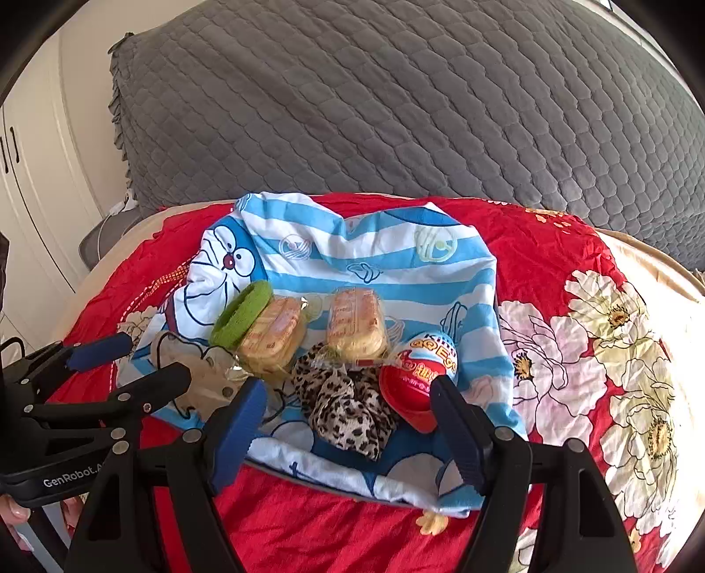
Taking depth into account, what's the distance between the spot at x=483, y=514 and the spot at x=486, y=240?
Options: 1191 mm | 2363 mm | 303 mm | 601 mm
303 mm
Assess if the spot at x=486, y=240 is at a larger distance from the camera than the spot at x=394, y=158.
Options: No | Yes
No
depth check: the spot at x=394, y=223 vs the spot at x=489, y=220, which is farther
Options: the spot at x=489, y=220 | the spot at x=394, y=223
the spot at x=489, y=220
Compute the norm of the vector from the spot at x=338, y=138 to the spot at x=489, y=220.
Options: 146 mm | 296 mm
296 mm
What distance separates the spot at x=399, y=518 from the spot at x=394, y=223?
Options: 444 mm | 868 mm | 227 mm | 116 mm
227 mm
